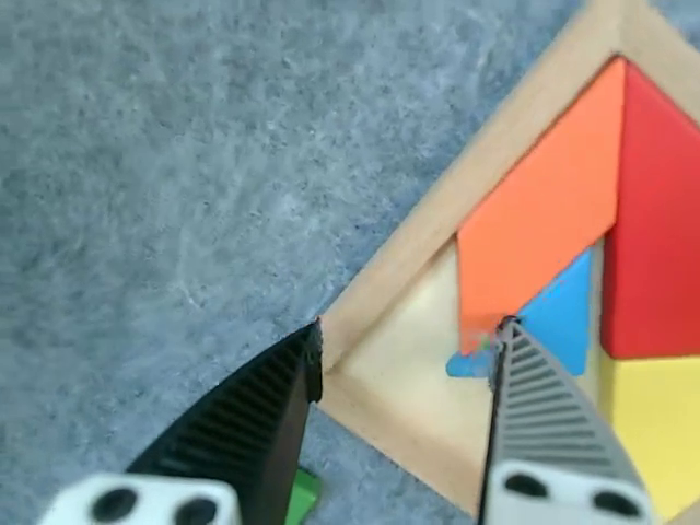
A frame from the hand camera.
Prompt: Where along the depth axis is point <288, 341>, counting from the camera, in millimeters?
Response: 115 millimeters

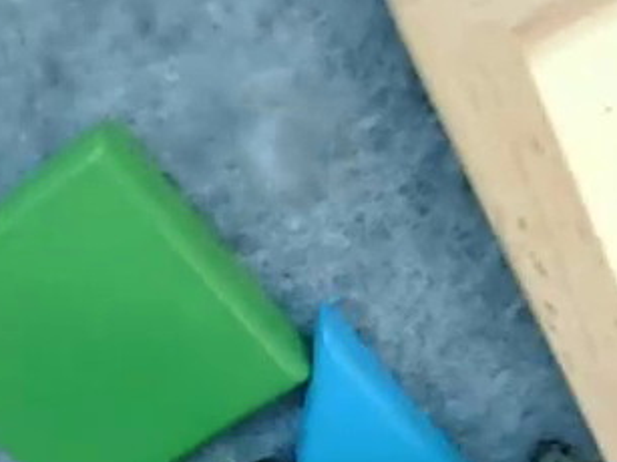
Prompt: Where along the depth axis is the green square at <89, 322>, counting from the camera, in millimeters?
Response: 95 millimeters

